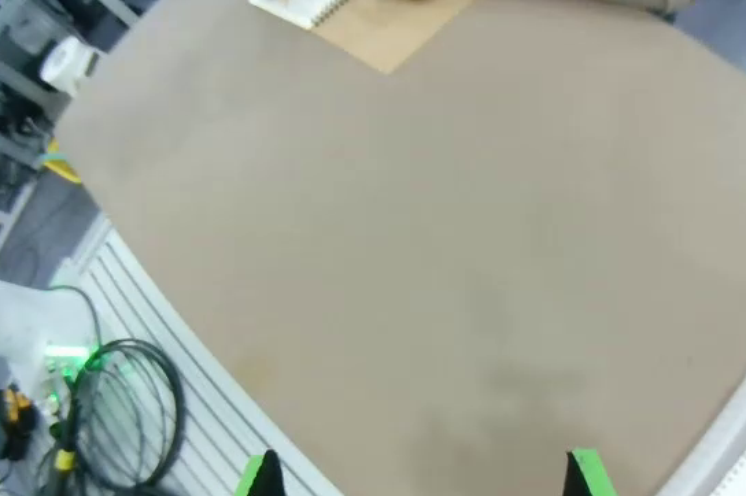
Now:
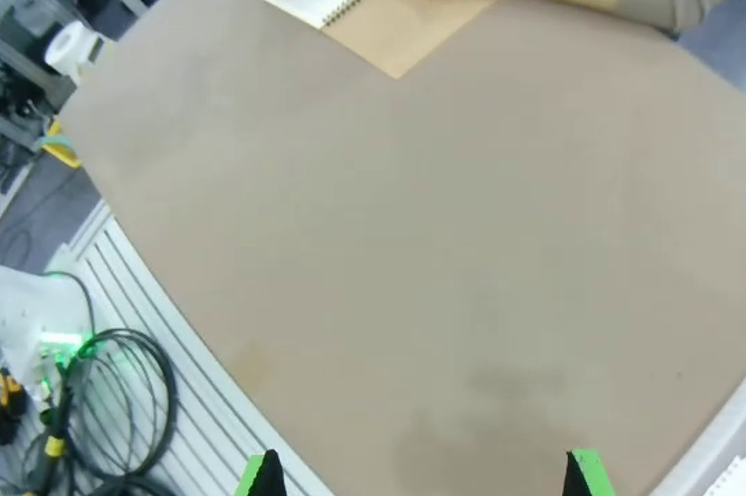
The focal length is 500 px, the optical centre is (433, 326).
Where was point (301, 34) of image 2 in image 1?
[290, 36]
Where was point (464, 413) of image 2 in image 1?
[471, 408]
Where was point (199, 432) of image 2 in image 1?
[208, 440]
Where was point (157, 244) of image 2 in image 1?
[156, 252]
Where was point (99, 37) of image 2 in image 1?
[94, 52]
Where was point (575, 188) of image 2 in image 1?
[574, 173]
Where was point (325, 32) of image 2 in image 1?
[314, 32]
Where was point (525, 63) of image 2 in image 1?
[518, 51]
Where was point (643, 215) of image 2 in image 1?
[646, 198]
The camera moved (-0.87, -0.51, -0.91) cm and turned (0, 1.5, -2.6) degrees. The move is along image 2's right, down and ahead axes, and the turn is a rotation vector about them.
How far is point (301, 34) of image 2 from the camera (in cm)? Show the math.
In image 1: (290, 36)
Lens distortion: too large to triangulate
Depth by eye ≈ 52.7 cm
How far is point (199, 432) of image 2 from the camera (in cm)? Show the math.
In image 1: (208, 440)
Lens distortion: too large to triangulate
Depth by eye ≈ 61.9 cm
